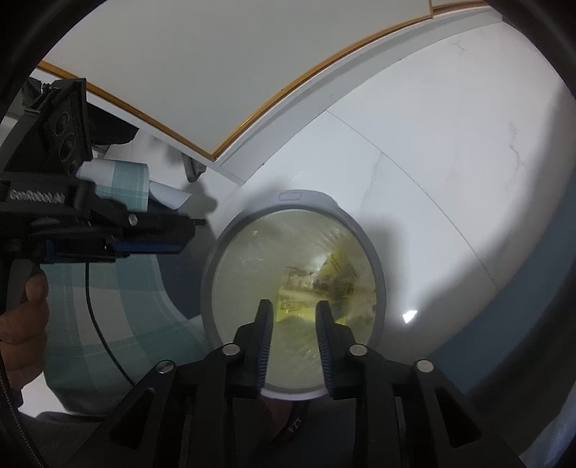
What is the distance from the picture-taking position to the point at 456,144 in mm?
339

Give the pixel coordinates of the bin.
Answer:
[298, 196]

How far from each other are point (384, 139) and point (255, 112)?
0.281 metres

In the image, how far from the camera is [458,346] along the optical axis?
264 mm

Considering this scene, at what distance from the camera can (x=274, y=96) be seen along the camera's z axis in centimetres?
37.6

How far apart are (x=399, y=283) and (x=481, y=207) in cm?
23.1

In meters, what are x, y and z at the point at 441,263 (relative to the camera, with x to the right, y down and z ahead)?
(0.268, 0.024, 0.340)

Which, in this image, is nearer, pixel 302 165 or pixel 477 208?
pixel 477 208

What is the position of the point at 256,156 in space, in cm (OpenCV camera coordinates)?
(-8.8, -22.4, 49.4)

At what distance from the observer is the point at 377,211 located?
40.5cm

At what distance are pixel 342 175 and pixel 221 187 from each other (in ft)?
1.101

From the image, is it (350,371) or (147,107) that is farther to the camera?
(147,107)

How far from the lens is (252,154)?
479 mm

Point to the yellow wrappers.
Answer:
(323,284)

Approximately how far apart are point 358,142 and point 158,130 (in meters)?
0.409

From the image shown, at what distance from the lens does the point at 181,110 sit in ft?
0.978

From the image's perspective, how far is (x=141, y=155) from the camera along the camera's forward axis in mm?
935

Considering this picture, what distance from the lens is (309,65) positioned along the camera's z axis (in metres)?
0.340

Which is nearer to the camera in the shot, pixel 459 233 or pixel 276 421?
pixel 276 421
